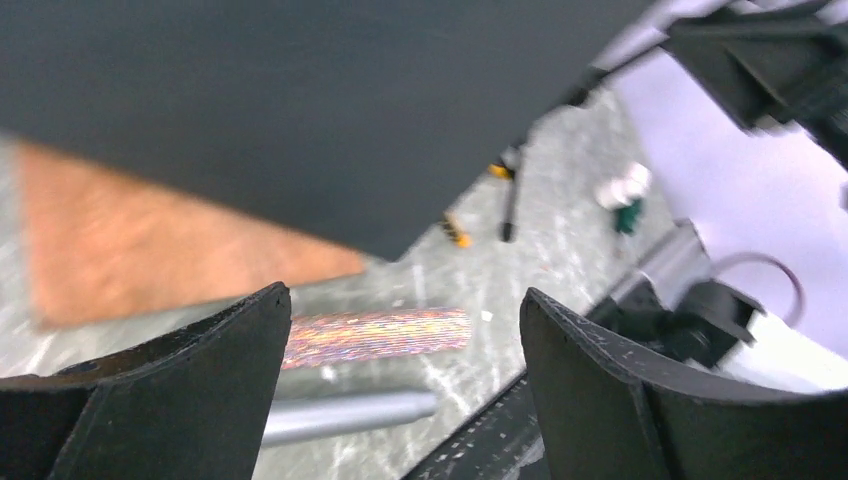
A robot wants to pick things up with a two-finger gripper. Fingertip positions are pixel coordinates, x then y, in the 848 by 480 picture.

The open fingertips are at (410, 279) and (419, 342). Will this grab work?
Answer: No

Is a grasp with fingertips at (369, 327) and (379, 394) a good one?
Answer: No

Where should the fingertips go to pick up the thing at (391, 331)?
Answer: [[375, 300], [378, 369]]

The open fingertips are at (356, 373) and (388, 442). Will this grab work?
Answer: Yes

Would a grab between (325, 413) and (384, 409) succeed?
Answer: No

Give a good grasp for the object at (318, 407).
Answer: [[356, 378], [356, 445]]

